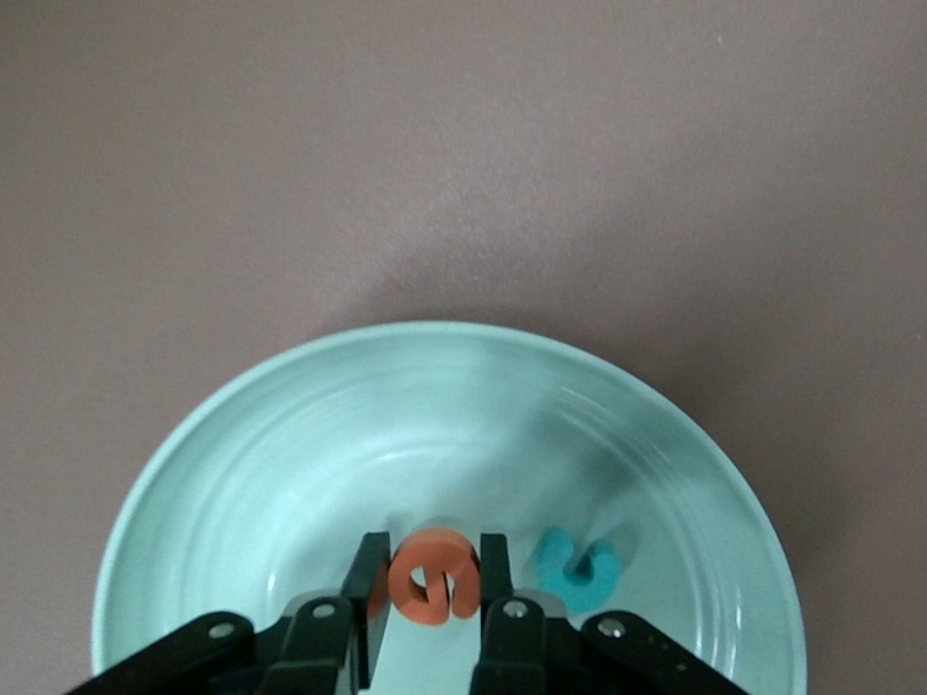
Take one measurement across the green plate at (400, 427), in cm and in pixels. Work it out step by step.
Real size ≈ 17.2 cm
Opposite edges: (132, 491), (763, 514)
Size in the image = √((763 − 132)² + (514 − 491)²) = 631 px
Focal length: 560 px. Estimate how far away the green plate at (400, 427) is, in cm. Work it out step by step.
Distance = focal length × real size / size in the image = 560 × 17.2 / 631 = 15.3 cm
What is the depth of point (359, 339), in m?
0.145
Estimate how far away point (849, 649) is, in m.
0.172
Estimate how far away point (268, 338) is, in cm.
17.3
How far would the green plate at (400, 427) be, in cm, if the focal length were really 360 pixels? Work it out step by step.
Distance = focal length × real size / size in the image = 360 × 17.2 / 631 = 9.8 cm
